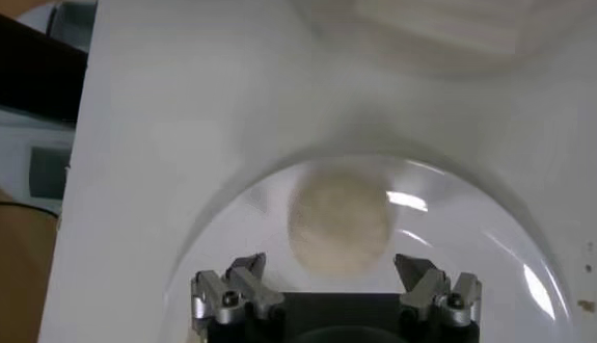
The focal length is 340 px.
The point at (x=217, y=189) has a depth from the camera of 29.2 centimeters.
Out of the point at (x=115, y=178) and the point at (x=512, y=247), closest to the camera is the point at (x=512, y=247).
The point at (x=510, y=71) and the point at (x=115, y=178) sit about 35.2 centimeters from each other.
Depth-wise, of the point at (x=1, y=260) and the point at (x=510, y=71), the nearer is the point at (x=510, y=71).
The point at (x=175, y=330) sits 26.4 centimeters from the camera.
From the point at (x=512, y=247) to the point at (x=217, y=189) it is 23.9 centimeters.
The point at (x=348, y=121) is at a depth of 29.0 centimeters.
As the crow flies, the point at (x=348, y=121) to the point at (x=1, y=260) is 130.0 centimeters.
